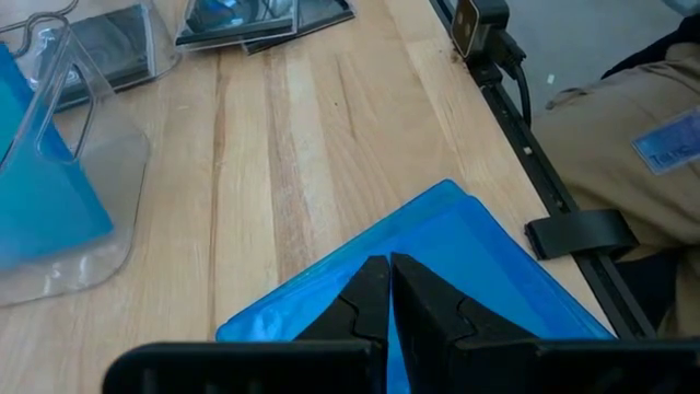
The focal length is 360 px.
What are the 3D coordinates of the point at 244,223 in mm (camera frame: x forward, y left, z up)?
(262, 80, -17)

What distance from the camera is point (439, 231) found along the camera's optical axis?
0.227m

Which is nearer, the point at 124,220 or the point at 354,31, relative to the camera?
the point at 124,220

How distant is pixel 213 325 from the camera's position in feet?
0.735

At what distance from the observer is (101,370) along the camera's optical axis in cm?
21.5

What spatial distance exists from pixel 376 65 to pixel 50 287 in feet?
1.051

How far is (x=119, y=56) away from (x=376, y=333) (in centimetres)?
44.5

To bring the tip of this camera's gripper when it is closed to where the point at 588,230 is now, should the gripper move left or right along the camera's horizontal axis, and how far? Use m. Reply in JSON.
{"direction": "right", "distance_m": 0.142}

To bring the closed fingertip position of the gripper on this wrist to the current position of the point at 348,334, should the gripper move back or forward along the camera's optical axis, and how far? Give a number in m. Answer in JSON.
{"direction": "back", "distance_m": 0.050}

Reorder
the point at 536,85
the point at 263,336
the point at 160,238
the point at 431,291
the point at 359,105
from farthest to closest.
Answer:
the point at 536,85
the point at 359,105
the point at 160,238
the point at 263,336
the point at 431,291

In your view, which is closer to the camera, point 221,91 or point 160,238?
point 160,238

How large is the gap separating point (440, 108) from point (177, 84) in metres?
0.258

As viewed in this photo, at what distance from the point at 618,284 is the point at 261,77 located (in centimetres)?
33.2

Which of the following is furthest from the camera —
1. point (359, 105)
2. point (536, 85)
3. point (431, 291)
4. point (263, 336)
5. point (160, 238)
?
point (536, 85)

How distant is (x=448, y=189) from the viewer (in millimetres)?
245

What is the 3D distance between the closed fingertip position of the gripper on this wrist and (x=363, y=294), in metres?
0.035

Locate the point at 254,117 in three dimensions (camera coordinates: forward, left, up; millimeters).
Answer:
(319, 89, 75)

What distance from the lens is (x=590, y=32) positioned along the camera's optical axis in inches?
59.58

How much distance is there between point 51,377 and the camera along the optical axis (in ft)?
0.707

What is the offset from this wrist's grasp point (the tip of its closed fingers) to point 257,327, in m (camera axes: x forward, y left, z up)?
(0.104, 0.068, -0.058)

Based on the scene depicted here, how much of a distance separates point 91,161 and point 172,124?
2.96 inches

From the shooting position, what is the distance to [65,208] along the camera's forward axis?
0.771 ft

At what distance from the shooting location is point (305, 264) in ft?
0.790

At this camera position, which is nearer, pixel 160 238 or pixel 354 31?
pixel 160 238

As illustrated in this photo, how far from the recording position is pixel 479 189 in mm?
262

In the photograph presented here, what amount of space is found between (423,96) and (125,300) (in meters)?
0.282

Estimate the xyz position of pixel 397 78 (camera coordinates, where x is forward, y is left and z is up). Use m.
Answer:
(0.332, -0.042, 0.115)
